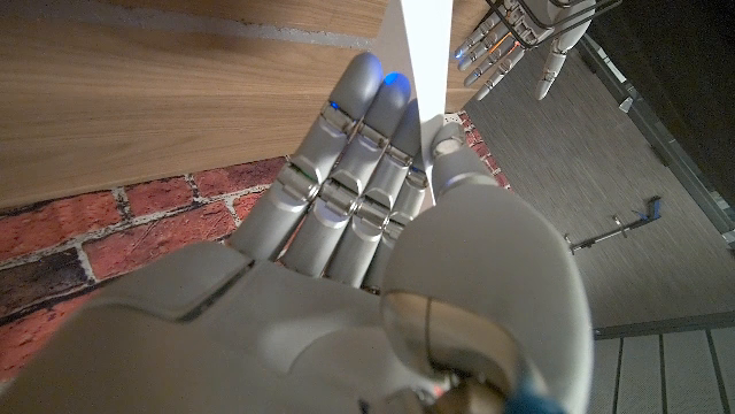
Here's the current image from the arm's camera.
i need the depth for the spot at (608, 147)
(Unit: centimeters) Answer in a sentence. The distance between the lens and the spot at (608, 147) is 150.7 centimeters.
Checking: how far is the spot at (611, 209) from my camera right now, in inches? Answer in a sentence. From the viewpoint of this photo, the spot at (611, 209) is 62.1 inches away.
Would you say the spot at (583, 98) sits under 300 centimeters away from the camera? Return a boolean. true
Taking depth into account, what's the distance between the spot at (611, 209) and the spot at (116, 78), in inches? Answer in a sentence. The vector from the spot at (611, 209) to the spot at (116, 78) has a length of 86.1 inches.
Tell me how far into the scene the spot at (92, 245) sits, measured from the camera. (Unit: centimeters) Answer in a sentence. In camera coordinates, the spot at (92, 245) has a depth of 35.4 centimeters.
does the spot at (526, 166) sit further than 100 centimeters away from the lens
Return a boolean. true
